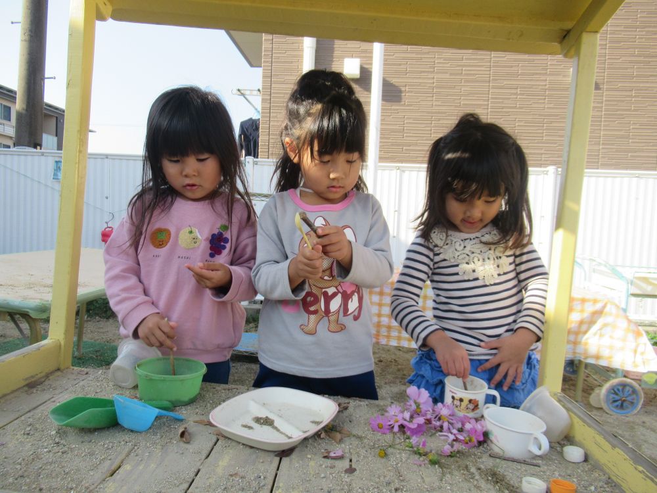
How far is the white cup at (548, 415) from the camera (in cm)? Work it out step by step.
Edges: (530, 395), (566, 435)
Real size ≈ 12.9 cm
Apparent size = √((566 − 530)² + (435 − 395)²) = 54 px
Focal length ≈ 470 px
Distance = focal length × real size / apparent size = 470 × 12.9 / 54 = 112.3 cm
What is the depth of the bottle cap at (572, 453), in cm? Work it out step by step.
Edges: (562, 454), (585, 454)
Real size ≈ 4.8 cm
Apparent size = 585 − 562 = 23 px
Distance = focal length × real size / apparent size = 470 × 4.8 / 23 = 98.1 cm
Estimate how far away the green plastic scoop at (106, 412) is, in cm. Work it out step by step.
Edges: (49, 411), (184, 417)
Real size ≈ 29.5 cm
Apparent size = √((184 − 49)² + (417 − 411)²) = 135 px
Distance = focal length × real size / apparent size = 470 × 29.5 / 135 = 102.7 cm
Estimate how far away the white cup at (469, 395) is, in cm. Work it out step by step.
Edges: (444, 397), (500, 397)
Real size ≈ 13.6 cm
Apparent size = 500 − 444 = 56 px
Distance = focal length × real size / apparent size = 470 × 13.6 / 56 = 114.1 cm
